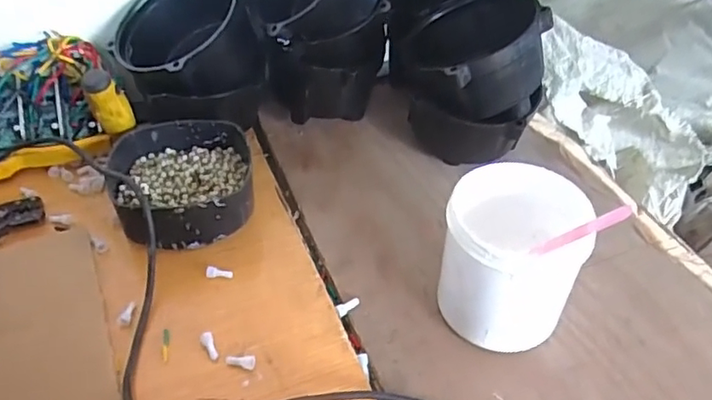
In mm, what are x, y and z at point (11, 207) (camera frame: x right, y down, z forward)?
(-306, 6, 509)

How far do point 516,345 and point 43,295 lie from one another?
0.365 meters

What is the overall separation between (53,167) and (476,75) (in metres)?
0.412

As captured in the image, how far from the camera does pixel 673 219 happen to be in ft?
3.995

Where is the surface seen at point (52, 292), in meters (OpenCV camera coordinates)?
(-0.240, 0.073, 0.452)

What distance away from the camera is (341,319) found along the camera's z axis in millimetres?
443

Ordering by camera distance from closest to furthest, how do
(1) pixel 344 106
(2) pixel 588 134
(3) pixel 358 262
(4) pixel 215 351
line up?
1. (4) pixel 215 351
2. (3) pixel 358 262
3. (1) pixel 344 106
4. (2) pixel 588 134

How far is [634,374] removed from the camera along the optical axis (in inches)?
16.21

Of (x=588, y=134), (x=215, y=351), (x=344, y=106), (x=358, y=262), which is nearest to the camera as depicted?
(x=215, y=351)

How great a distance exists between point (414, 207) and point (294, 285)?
0.462ft

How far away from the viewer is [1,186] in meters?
0.532

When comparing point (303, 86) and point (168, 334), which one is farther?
point (303, 86)

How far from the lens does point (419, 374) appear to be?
410 millimetres

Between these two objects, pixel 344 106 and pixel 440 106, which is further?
pixel 344 106

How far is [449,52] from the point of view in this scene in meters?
0.586

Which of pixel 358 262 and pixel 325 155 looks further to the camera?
pixel 325 155

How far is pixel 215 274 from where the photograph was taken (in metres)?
0.462

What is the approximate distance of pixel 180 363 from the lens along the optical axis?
1.331 feet

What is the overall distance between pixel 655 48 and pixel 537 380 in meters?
1.268

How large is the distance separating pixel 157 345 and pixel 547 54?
0.551 metres

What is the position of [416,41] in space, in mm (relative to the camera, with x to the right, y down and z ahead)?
(60, -157, 568)

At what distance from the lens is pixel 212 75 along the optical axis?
0.531 m

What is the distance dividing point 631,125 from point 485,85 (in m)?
0.441
